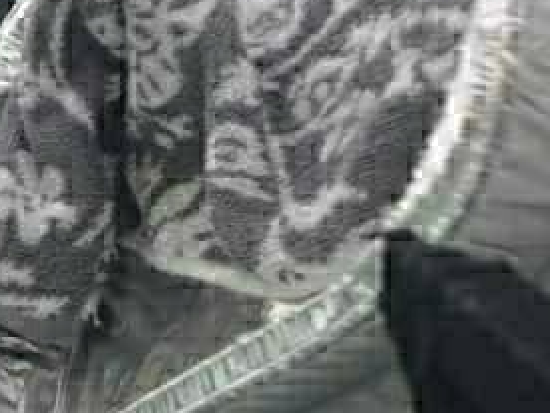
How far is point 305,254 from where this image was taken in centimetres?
34.2

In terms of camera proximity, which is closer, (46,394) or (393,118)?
(393,118)

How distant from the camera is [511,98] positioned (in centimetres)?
20.8

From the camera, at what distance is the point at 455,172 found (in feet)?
0.667

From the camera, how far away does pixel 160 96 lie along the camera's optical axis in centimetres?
39.9

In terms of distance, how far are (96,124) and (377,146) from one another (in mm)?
123

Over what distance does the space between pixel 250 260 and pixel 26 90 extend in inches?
4.33

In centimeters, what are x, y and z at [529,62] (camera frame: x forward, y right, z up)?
(21.8, 4.2, 2.4)

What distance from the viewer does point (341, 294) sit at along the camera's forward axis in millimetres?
226

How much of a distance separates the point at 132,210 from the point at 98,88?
41 mm

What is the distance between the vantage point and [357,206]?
0.327 m

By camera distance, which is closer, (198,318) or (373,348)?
(373,348)

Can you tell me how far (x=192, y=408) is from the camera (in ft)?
0.845

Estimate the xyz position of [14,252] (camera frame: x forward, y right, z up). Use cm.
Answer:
(40.7, -8.3, -1.5)

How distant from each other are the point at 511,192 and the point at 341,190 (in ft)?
0.324

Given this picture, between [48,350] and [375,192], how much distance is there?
0.580 feet

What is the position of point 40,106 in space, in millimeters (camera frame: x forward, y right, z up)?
(415, -76, 32)

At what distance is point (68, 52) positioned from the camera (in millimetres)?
413

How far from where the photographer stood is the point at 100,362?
0.440 m
